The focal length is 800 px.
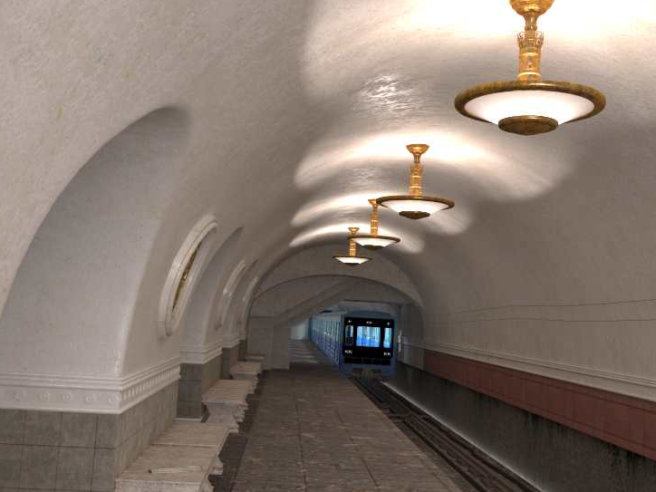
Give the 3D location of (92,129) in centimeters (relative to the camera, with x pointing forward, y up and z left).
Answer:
(337, 49, 99)

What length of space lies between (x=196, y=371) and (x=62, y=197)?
21.6 ft

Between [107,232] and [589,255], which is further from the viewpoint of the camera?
[589,255]

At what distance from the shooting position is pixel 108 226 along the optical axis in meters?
5.63

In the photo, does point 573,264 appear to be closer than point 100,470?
No

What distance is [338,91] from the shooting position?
6.91 m

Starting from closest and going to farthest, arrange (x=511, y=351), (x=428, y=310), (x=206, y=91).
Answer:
(x=206, y=91) < (x=511, y=351) < (x=428, y=310)

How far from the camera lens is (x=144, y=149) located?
5.14 meters

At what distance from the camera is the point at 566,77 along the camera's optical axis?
6.94 metres

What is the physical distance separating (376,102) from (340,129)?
78 centimetres

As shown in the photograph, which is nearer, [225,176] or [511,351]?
[225,176]

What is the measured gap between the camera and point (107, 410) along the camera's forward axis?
5.76m

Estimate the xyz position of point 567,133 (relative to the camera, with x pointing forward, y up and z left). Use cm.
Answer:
(823, 116, -247)

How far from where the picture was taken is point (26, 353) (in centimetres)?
579

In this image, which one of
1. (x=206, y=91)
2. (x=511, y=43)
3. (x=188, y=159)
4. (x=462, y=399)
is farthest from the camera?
(x=462, y=399)

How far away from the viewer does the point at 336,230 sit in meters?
20.4

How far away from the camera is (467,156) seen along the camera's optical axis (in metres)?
10.5

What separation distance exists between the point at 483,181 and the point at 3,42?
31.7 feet

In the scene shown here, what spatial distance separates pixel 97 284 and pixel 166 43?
274 cm

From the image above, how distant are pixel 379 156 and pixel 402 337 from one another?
19.6 m

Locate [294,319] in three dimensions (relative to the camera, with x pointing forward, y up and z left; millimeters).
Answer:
(26818, -2442, 1130)

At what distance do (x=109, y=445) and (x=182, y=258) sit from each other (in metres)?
1.80

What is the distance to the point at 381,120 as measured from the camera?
8.72 meters
